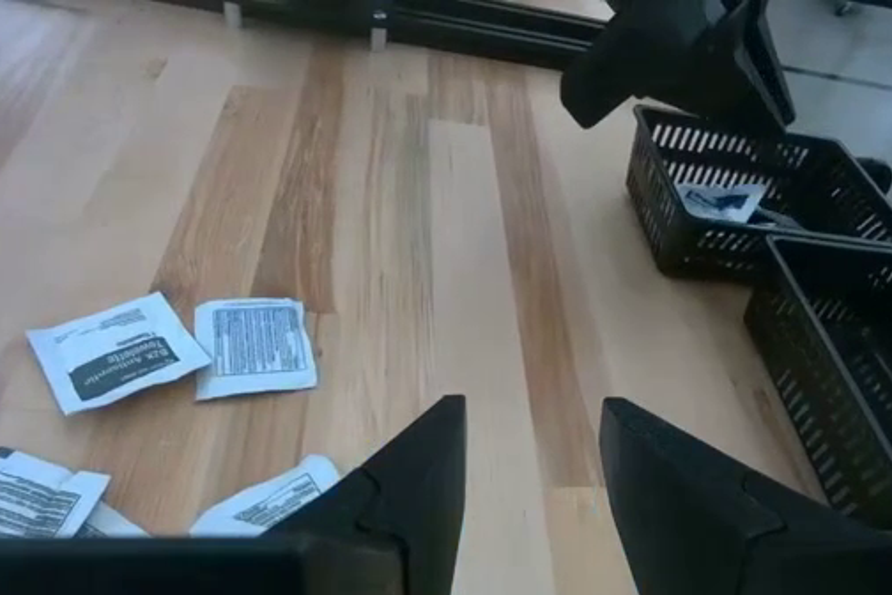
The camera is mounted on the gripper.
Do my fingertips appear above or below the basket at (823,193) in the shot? In the shot, the fingertips are below the basket at (823,193).
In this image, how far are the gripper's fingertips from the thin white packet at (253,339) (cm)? 18.1 centimetres, roughly.
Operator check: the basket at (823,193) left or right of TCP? Right, no doubt.
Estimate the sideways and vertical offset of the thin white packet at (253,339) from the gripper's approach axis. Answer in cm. Shift 11.1 centimetres to the left and 4.0 centimetres down.
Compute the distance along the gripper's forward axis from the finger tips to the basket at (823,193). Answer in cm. About 30.5 centimetres.
